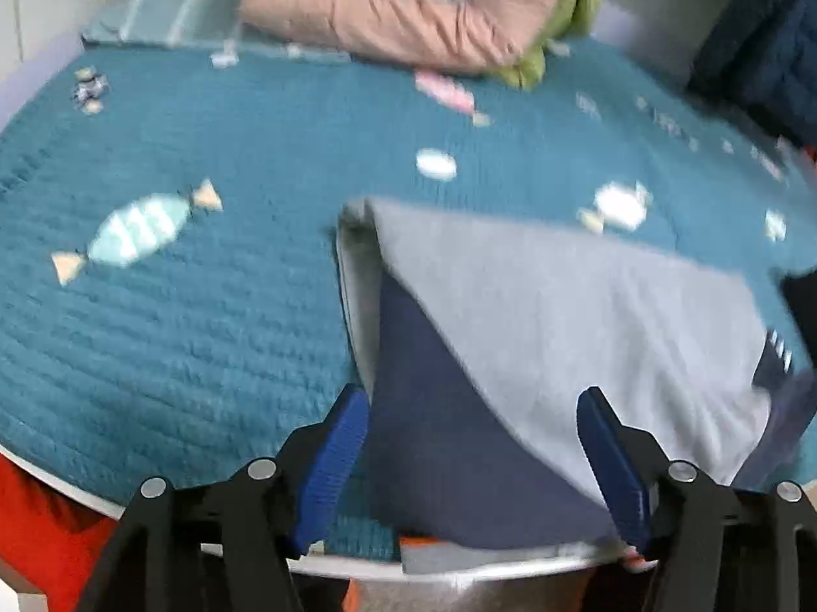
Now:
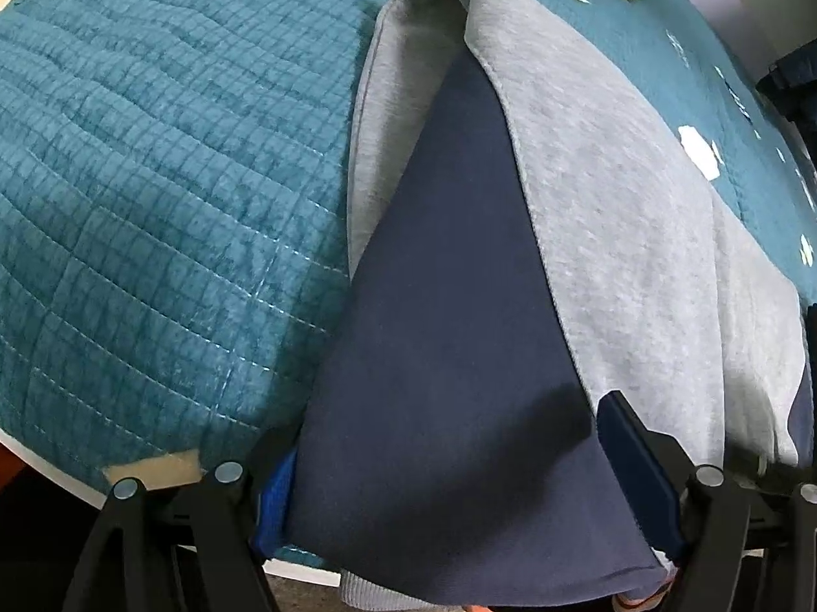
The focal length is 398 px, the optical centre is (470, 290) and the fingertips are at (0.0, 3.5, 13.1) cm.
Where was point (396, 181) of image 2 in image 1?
[377, 352]
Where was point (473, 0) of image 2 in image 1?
[378, 231]
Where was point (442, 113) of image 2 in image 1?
[387, 308]
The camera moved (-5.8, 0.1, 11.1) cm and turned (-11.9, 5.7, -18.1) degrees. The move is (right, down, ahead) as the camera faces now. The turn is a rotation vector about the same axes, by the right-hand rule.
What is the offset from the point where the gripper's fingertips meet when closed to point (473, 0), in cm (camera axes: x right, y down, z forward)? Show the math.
Same point in image 1: (378, 231)
Lens distortion: too large to triangulate
Estimated depth ≈ 13.6 cm
Right of the camera ≈ 0.1 cm
Down from the camera ≈ -12.4 cm
Offset = (right, down, depth) − fingertips = (0.1, -12.4, 13.6) − (0.0, 3.5, 13.1) = (0.1, -15.9, 0.5) cm
Between the fingers? no
